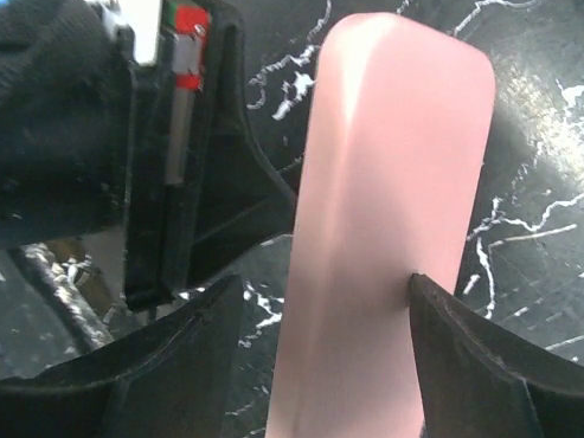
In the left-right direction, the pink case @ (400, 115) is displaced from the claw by 0.022m right.
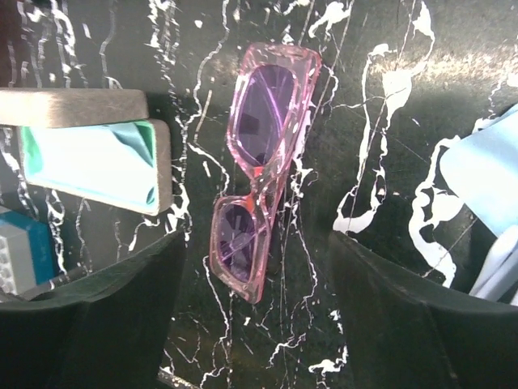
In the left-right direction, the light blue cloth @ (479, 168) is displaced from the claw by 0.101m right.
